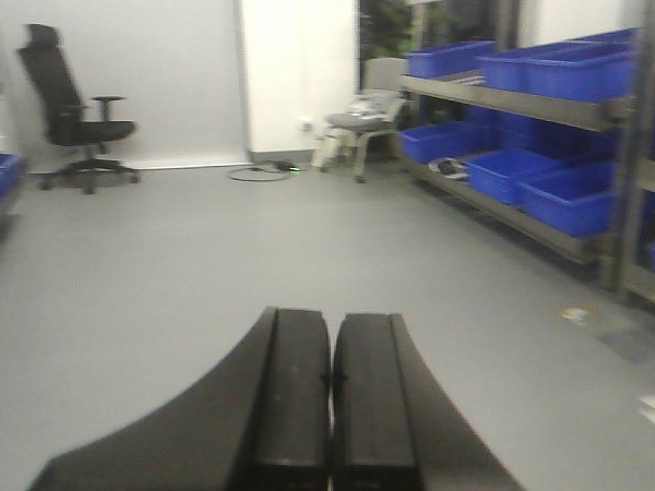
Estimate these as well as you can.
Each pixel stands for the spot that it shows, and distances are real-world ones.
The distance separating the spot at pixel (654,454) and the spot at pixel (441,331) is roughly 0.70 metres.
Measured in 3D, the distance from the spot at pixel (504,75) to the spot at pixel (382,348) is 2.60 metres.
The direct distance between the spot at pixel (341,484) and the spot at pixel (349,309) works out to 1.99 metres.
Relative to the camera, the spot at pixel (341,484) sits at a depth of 0.07 metres.
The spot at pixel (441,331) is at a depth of 1.88 metres.
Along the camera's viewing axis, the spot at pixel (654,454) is 1.37 metres out.
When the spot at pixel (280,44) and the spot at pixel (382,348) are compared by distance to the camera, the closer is the spot at pixel (382,348).
